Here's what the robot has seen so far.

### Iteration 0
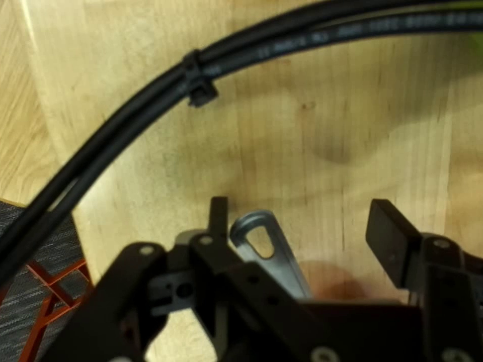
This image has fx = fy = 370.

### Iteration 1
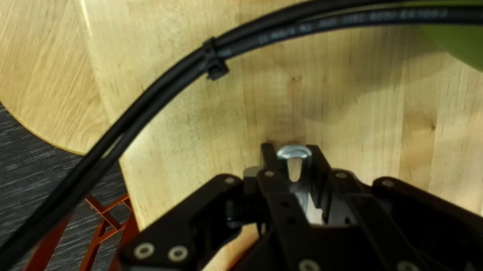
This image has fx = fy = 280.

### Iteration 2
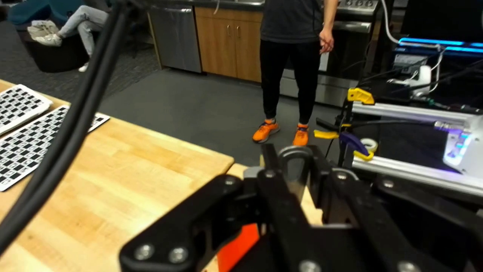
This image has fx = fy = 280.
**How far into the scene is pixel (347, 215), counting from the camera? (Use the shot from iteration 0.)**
Maybe 19.1 centimetres.

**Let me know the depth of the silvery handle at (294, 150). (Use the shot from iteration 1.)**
About 16.7 centimetres.

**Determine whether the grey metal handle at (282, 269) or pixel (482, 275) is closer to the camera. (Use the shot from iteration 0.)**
Looks like pixel (482, 275).

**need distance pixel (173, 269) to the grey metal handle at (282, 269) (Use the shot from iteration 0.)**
5.7 centimetres

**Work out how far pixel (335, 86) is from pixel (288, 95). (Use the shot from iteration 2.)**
I get 47.0 centimetres.

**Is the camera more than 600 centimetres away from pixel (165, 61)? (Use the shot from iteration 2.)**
No

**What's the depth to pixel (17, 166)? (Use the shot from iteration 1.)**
Depth: 113.8 centimetres.

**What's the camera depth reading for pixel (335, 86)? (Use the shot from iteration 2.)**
Roughly 246.4 centimetres.

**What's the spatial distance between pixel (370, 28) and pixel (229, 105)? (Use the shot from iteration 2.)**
Around 137.2 centimetres.

